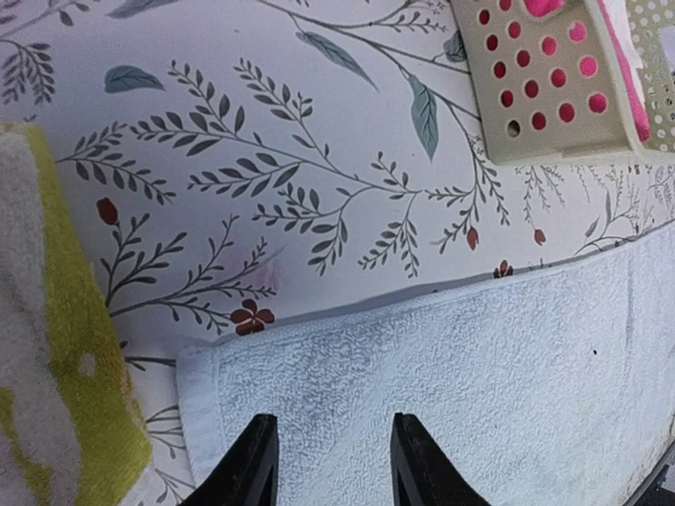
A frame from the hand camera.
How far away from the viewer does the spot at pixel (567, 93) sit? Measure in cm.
The camera is 11.2 centimetres from the spot at pixel (567, 93).
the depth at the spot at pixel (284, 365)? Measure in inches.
5.1 inches.
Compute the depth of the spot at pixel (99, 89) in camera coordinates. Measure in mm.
That's 102 millimetres.
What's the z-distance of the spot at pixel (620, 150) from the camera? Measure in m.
I'd say 0.096 metres.
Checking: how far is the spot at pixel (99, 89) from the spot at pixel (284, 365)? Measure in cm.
It comes to 12.4 centimetres.
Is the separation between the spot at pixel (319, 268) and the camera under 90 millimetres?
No
